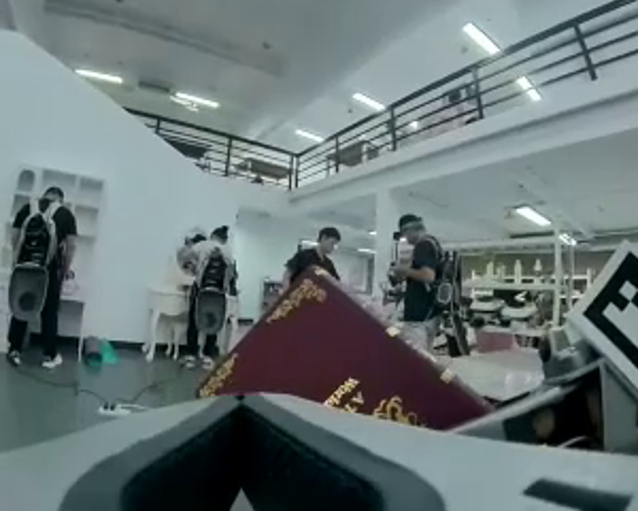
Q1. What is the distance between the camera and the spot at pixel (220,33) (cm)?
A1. about 538.9 cm

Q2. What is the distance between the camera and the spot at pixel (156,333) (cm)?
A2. about 318.4 cm

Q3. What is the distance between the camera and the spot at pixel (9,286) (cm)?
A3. about 170.6 cm

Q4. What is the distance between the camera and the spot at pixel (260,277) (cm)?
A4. about 698.3 cm

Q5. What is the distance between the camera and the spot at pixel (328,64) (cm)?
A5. about 618.5 cm

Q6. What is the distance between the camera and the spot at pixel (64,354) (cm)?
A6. about 238.3 cm

